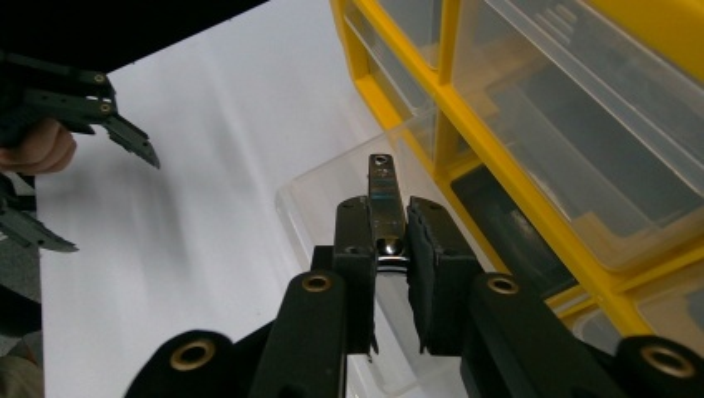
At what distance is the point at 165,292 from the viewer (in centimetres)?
29.3

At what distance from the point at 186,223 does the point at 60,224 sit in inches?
5.14

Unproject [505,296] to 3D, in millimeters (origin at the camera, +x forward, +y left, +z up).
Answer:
(63, -27, -17)

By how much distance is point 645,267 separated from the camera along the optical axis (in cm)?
12.2

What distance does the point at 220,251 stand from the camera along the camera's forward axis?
0.30m

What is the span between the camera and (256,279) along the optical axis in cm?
28.7

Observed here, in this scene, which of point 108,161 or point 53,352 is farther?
point 108,161

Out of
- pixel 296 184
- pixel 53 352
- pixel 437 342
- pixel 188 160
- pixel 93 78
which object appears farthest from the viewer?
pixel 188 160

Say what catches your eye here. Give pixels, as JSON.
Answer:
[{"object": "small flat metal strip", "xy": [384, 206]}, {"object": "clear plastic drawer", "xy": [324, 199]}]

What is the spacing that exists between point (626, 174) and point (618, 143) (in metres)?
0.01

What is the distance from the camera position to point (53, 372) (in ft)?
0.91

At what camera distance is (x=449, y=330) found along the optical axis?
0.239 ft

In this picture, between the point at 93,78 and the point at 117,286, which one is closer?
the point at 93,78

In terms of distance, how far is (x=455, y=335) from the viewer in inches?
2.88

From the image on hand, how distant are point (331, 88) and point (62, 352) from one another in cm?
32.4

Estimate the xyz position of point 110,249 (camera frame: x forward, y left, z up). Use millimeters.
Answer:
(319, 214, -45)

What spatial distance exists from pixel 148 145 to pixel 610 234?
26.5 centimetres

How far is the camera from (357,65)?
1.057 feet
